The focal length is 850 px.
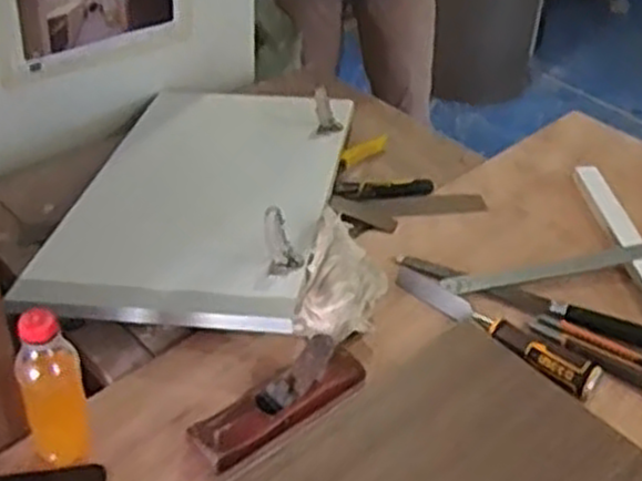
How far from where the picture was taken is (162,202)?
45.66 inches

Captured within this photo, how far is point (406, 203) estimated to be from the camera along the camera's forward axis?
1.195 metres

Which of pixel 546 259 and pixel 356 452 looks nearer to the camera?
pixel 356 452

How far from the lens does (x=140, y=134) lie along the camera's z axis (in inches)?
50.52

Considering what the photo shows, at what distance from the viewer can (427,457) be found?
33.32 inches

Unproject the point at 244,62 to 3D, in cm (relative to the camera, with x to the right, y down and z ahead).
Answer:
(-13.4, -31.2, 147.4)

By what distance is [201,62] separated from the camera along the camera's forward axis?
142.5cm

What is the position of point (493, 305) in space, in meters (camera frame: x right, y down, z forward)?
(0.210, 0.078, 1.022)

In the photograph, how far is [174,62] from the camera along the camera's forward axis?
139.6 centimetres

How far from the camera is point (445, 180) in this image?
4.066ft

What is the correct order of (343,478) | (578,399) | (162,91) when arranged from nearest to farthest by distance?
(343,478) → (578,399) → (162,91)

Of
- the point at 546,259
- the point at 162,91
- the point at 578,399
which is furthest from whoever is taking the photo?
the point at 162,91

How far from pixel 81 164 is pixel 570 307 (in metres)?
0.759

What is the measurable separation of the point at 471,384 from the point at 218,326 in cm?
28.3

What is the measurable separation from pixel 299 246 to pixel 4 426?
36.5cm

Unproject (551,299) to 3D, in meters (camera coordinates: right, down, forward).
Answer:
(0.282, 0.072, 1.027)

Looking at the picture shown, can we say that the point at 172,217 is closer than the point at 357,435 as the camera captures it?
No

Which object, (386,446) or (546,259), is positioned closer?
(386,446)

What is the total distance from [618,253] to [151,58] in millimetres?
785

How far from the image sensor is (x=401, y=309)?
102.1 cm

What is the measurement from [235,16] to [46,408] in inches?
31.68

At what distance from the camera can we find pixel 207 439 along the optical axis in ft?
2.783

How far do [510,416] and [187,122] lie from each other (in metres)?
0.667
